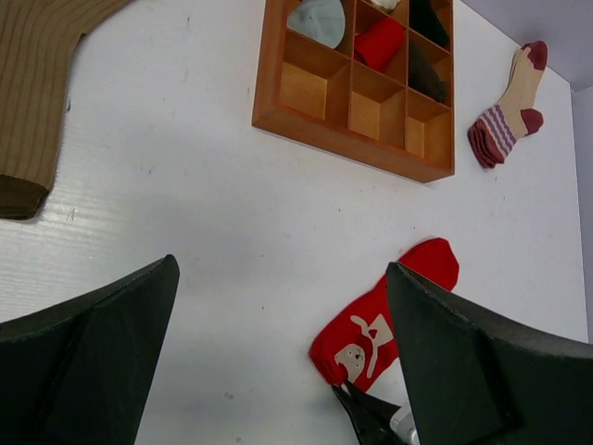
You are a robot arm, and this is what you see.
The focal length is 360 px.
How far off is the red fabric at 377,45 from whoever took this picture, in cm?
41.8 centimetres
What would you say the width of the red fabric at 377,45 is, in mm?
47 millimetres
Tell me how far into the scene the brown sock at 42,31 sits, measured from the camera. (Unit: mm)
280 millimetres
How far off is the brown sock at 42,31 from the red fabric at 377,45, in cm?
32.9 centimetres
